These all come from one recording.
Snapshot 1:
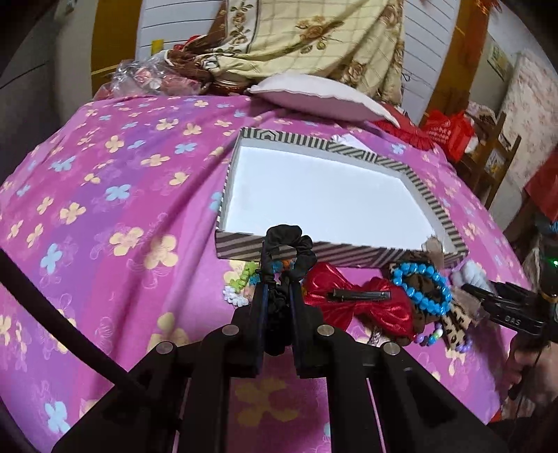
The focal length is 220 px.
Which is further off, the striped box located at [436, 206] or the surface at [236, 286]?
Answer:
In this photo, of the striped box located at [436, 206] and the surface at [236, 286], the more distant one is the striped box located at [436, 206].
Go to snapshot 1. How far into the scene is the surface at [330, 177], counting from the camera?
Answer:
Along the camera's viewing axis, the surface at [330, 177] is 31.5 cm out.
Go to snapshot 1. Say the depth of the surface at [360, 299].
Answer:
The photo places the surface at [360, 299] at a depth of 15.1 cm.
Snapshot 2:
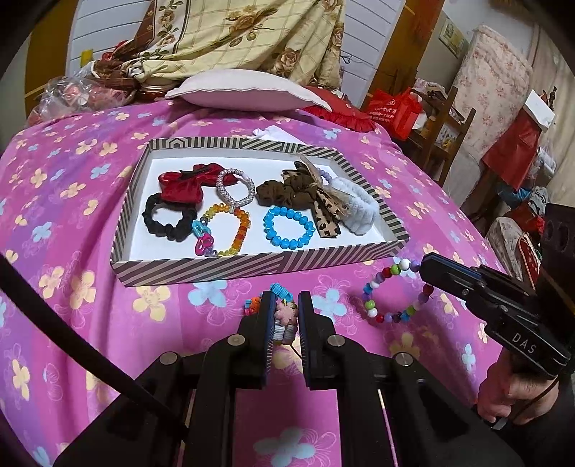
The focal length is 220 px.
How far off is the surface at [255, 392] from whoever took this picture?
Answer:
The distance from the camera to the surface at [255, 392] is 13.5 cm.
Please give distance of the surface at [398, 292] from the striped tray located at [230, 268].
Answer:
Measured point to point, the surface at [398, 292] and the striped tray located at [230, 268] are 19.8 cm apart.
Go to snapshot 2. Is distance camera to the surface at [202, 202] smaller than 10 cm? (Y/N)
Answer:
N
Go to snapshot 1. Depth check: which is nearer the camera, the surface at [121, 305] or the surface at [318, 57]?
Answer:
Looking at the surface at [121, 305] and the surface at [318, 57], what sits nearer the lens is the surface at [121, 305].
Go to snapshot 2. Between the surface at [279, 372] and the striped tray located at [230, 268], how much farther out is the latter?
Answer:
Along the optical axis, the striped tray located at [230, 268] lies beyond the surface at [279, 372] by 2.8 cm.
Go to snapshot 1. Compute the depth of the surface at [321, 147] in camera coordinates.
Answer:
The photo places the surface at [321, 147] at a depth of 33.9 cm.
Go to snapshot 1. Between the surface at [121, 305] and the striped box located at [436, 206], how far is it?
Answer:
As the crow flies, the striped box located at [436, 206] to the surface at [121, 305] is 43.4 cm.
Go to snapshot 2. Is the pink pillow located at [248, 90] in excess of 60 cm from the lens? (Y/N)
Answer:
N
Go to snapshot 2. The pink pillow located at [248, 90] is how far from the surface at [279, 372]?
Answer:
Taking depth into account, the surface at [279, 372] and the pink pillow located at [248, 90] are 52.1 cm apart.
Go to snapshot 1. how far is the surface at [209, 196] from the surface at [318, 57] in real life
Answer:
The 3D distance between the surface at [318, 57] and the surface at [209, 196] comes to 84.1 cm.
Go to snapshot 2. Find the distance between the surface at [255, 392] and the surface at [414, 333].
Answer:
In the real scene, the surface at [255, 392] and the surface at [414, 333] are separated by 18.2 cm, point to point.
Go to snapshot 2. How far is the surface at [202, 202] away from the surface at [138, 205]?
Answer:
Measured point to point, the surface at [202, 202] and the surface at [138, 205] are 8.0 cm apart.
